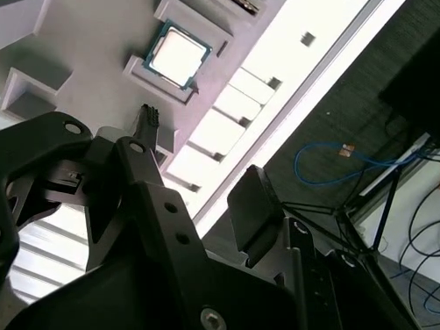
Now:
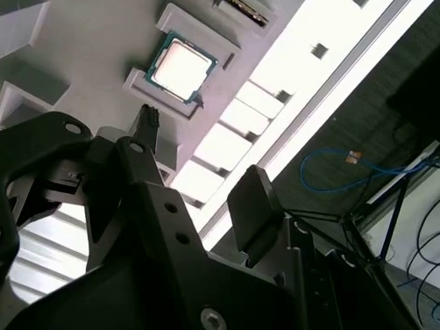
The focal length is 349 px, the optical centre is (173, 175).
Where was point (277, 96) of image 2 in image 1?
[268, 83]
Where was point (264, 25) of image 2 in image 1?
[255, 13]
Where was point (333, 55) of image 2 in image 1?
[320, 44]
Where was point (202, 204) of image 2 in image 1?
[198, 188]
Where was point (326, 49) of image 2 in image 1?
[314, 37]
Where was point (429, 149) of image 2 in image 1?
[420, 141]
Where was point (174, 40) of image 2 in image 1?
[171, 29]
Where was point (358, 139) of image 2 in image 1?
[350, 133]
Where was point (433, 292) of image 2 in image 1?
[425, 283]
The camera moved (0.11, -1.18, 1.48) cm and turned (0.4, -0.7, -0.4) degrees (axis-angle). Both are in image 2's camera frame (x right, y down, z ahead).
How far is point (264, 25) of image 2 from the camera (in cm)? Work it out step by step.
Same point in image 1: (255, 13)
Lens distortion: small
With the camera's turn undone = (255, 13) rotated by (-0.4, 0.7, 0.4) degrees = (260, 16)
Parallax in y = 16 - 25 = -9 px, too small to triangulate
Depth by eye: about 21.0 cm
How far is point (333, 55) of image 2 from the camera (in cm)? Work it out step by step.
Same point in image 1: (320, 44)
Lens distortion: small
With the camera's turn undone = (320, 44) rotated by (-0.4, 0.7, 0.4) degrees = (326, 47)
Parallax in y = 47 - 55 = -8 px, too small to triangulate
Depth by eye: about 24.9 cm
